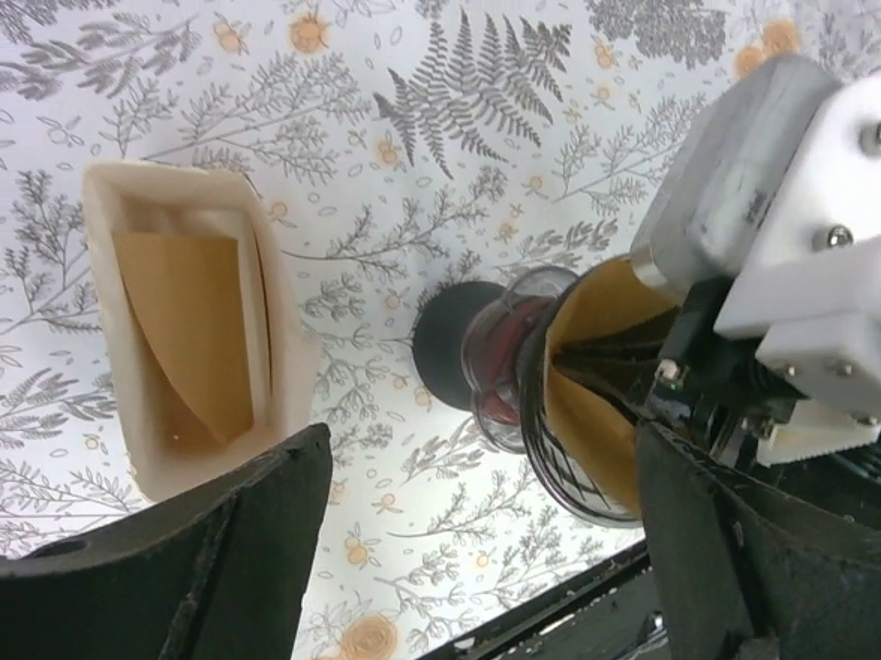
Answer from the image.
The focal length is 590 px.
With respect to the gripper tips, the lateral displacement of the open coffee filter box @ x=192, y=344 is 14 centimetres to the left.
